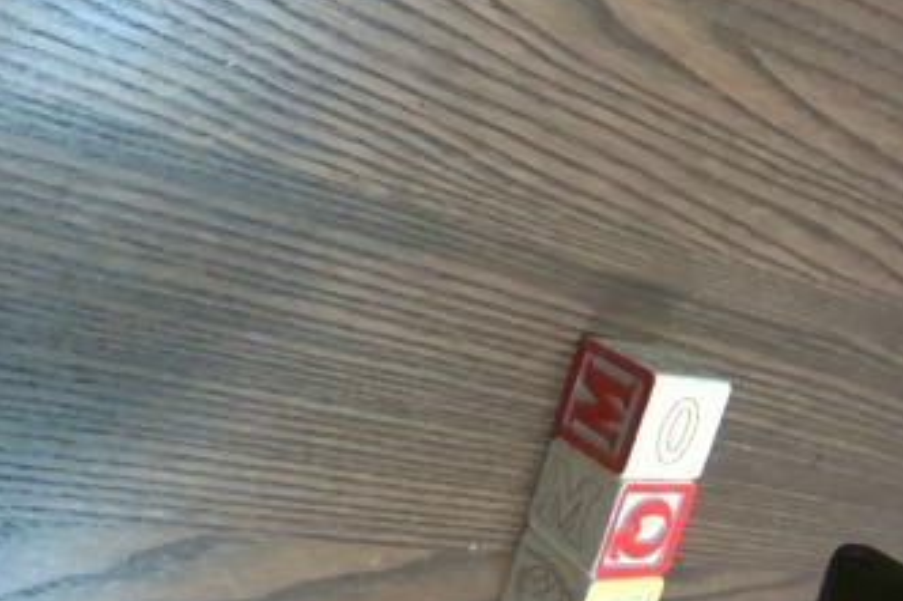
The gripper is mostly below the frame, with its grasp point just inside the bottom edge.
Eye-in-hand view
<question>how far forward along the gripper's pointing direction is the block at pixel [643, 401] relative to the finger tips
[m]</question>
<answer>approximately 0.123 meters</answer>
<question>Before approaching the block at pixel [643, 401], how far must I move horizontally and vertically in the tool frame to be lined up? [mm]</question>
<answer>80 millimeters to the right, then 59 millimeters down</answer>
